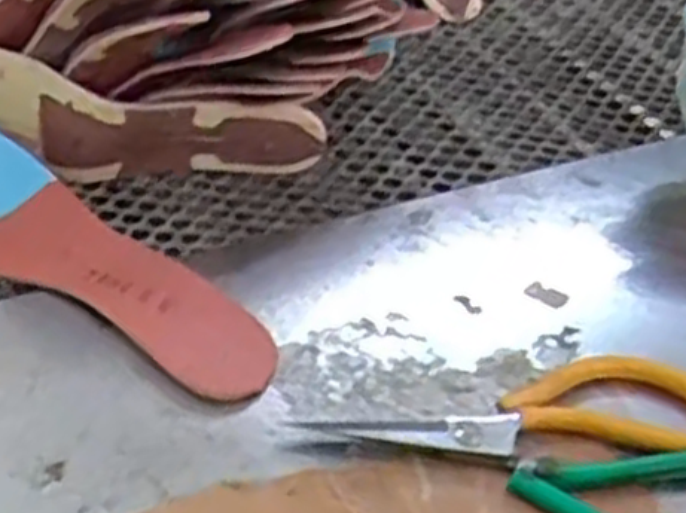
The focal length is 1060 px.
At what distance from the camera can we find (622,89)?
72.1 cm

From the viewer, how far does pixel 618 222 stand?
594 millimetres

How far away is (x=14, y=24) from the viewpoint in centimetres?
51.5

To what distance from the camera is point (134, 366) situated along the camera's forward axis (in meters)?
0.455

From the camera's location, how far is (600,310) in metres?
0.542

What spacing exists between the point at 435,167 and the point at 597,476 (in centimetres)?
24.3

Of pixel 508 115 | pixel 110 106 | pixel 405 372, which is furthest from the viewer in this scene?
pixel 508 115

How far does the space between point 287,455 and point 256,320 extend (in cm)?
6.9

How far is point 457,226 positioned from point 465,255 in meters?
0.023

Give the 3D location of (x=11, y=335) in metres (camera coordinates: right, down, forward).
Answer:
(-0.147, 0.035, 0.461)

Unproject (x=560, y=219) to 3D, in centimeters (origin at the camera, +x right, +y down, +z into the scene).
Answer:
(11.6, -2.0, 57.6)

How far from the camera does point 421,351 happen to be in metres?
0.489

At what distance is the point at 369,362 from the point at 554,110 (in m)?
0.298

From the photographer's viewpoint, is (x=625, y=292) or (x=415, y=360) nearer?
(x=415, y=360)

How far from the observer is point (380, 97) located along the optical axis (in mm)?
657

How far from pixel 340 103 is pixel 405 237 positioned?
0.459 feet

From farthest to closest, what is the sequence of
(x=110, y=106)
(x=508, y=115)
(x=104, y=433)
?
(x=508, y=115), (x=110, y=106), (x=104, y=433)

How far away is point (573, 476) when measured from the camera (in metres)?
0.439

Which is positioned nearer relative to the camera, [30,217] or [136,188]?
[30,217]

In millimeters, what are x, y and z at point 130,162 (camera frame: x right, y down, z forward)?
(-118, -52, 579)

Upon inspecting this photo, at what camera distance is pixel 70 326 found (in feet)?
1.533

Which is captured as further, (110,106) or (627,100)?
(627,100)

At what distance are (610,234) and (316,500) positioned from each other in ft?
0.835
